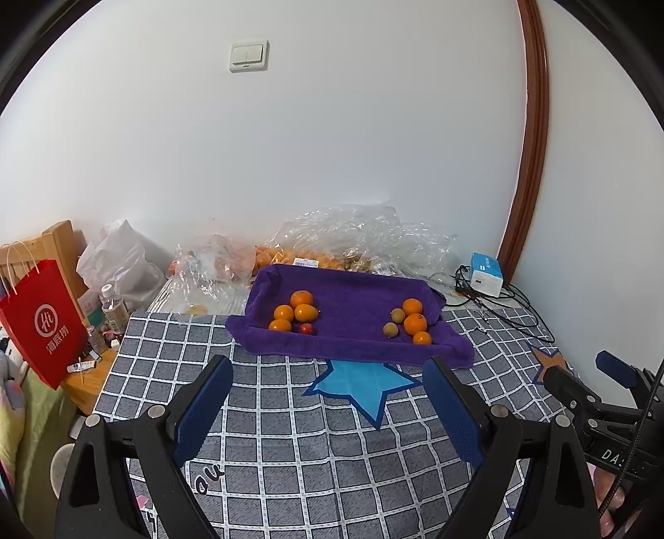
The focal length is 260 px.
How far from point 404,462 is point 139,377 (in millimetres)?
381

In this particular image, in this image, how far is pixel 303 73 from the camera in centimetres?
42.4

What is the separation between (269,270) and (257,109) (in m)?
0.379

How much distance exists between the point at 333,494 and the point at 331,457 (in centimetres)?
4.5

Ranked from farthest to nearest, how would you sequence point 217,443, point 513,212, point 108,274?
point 513,212 > point 108,274 > point 217,443

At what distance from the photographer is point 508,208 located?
627 mm

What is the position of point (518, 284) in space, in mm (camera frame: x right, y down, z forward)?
(610, -12, 654)

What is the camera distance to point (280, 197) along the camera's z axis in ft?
1.914

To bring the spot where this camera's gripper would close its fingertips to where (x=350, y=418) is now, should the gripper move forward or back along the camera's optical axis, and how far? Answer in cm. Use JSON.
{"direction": "forward", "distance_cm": 16.2}

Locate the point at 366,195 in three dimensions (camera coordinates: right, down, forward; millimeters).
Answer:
(95, -230, 596)

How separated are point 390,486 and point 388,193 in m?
0.602

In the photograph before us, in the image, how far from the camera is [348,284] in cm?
53.3

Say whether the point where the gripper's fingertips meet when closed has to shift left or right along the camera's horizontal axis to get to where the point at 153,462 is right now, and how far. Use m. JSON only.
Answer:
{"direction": "left", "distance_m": 0.047}

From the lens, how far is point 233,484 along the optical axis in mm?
198

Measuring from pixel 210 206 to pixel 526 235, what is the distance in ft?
3.012

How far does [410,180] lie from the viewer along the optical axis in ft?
1.906

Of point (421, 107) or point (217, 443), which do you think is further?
point (421, 107)

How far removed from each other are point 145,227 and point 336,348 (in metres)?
0.628

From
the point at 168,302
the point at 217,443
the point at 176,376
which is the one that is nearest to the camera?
the point at 217,443

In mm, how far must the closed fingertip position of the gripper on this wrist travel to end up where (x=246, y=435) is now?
208

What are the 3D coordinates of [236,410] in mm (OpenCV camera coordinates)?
(-116, 154, 281)

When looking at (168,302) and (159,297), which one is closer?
(168,302)

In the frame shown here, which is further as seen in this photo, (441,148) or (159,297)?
(441,148)

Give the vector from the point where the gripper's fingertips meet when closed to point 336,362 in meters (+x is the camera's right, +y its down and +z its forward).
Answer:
(0.013, 0.077, 0.241)

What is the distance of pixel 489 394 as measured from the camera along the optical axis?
318 millimetres

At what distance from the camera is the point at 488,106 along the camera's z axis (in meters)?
0.462

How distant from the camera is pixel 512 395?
0.308m
